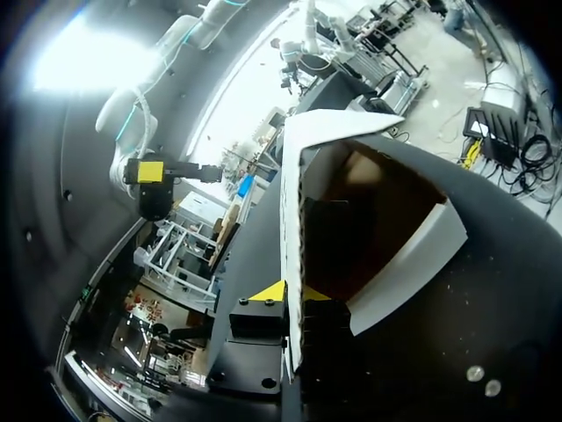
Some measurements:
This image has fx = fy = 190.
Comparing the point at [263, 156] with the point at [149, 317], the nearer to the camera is the point at [149, 317].
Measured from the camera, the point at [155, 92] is 2.21 m away.
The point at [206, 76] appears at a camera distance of 3.08 m.
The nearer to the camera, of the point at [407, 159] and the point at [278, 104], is the point at [407, 159].
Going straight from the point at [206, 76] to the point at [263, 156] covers 2.58 m.
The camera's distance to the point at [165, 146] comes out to 3.73 m.
